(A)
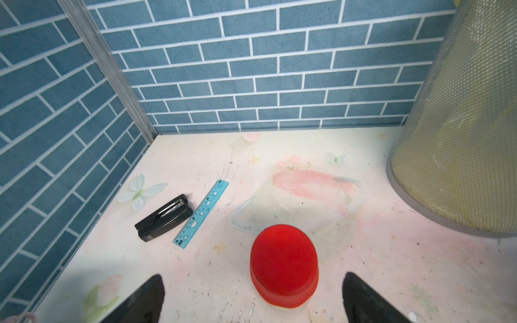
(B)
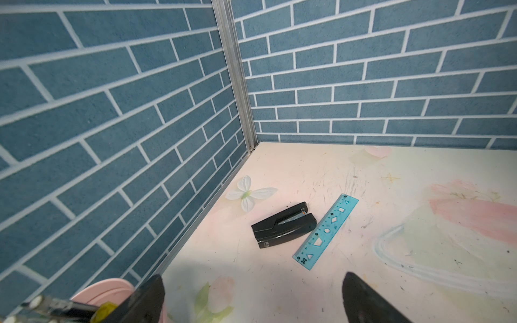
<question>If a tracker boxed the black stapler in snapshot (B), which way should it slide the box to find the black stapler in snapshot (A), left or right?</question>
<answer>left</answer>
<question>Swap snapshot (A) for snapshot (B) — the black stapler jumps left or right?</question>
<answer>right</answer>
